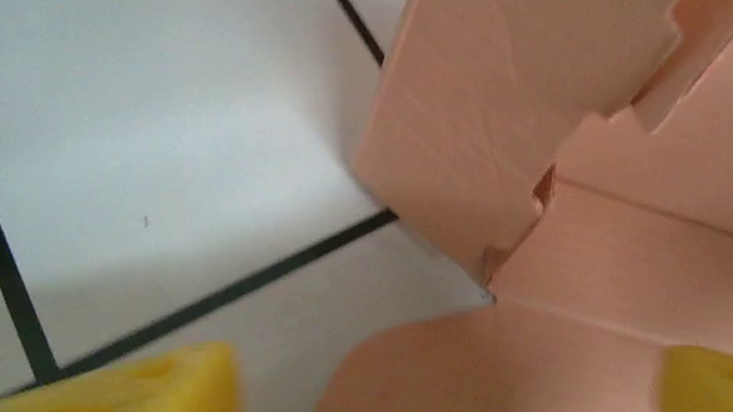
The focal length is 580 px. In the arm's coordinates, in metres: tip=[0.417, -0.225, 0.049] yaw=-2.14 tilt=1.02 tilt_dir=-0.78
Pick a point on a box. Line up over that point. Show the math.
Box: at (558, 25)
Where the gripper would land: (389, 404)
Offset right in the image ≈ 0.005 m
Offset up in the image ≈ 0.044 m
Image right, in the arm's axes = (cos(yaw), sin(yaw)) = (cos(-2.14), sin(-2.14)) = (-0.539, -0.842)
Image up, in the arm's axes = (-sin(yaw), cos(yaw)) = (0.842, -0.539)
Move = offset right × image right + offset up × image up = 0.005 × (-0.539, -0.842) + 0.044 × (0.842, -0.539) = (0.034, -0.028) m
Target = tip + move = (0.417, -0.225) + (0.034, -0.028) = (0.451, -0.253) m
Distance to move = √(0.034² + (-0.028)²) = 0.044 m
Lined up already (within 0.02 m)? 0.044 ≥ 0.02, so no
